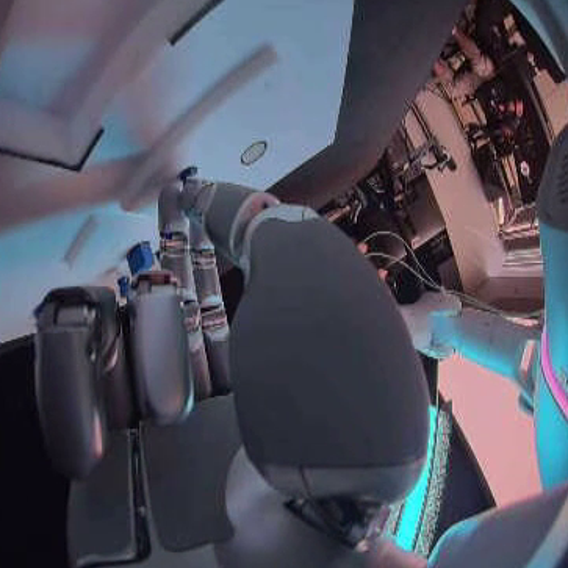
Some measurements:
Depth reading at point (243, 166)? 6.0 inches
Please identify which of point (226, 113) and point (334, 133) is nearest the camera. point (226, 113)
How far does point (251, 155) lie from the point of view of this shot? 5.7 inches
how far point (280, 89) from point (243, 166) 2.4 inches
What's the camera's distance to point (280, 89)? 4.1 inches
